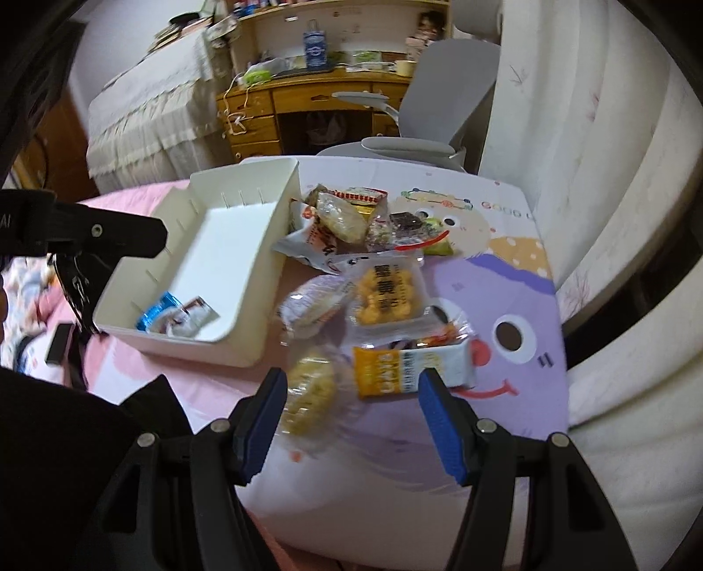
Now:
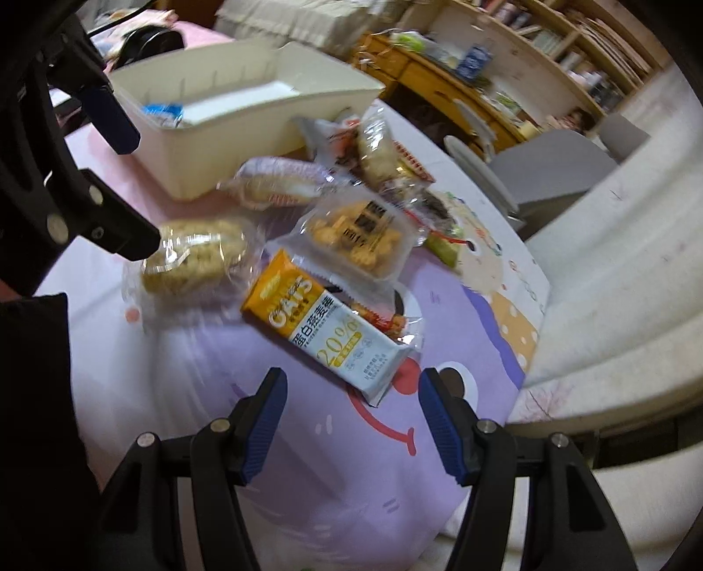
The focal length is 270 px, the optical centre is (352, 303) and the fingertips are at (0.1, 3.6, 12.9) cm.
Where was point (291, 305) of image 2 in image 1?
[388, 373]
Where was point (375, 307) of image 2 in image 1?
[431, 332]
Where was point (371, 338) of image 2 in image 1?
[444, 354]
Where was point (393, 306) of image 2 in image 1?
[439, 321]
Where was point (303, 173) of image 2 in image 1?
[323, 288]
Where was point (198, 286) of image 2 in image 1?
[328, 408]
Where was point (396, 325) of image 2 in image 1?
[450, 331]
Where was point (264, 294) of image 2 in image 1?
[369, 381]
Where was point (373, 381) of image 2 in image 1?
[463, 374]
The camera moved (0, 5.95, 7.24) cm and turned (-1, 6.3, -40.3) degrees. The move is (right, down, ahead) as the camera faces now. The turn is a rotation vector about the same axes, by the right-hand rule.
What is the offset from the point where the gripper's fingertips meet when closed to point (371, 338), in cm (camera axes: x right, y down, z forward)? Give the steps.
Same point in image 1: (444, 354)
Lens distortion: too large to triangulate
Depth by eye ~ 18.8 cm
Right of the camera = (x - centre x) * depth / focal length = (371 - 352) * 18.8 / 270 = 1.3 cm
Down from the camera = (y - centre y) * depth / focal length = (338 - 303) * 18.8 / 270 = 2.4 cm
Offset = (right, down, depth) - fingertips = (1.3, 2.4, 18.8) - (0.1, 3.6, 12.9) = (1.2, -1.2, 5.9) cm
Would closing now pinch that exact spot? no
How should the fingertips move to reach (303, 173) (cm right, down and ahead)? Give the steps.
Same point in image 1: (323, 288)
Lens distortion: too large to triangulate
Depth by eye ~ 19.4 cm
Right of the camera ~ -3.9 cm
Down from the camera ~ -10.3 cm
Offset = (right, down, depth) - fingertips = (-3.9, -10.3, 19.4) - (0.1, 3.6, 12.9) = (-4.0, -13.9, 6.5) cm
Would closing now pinch that exact spot? no
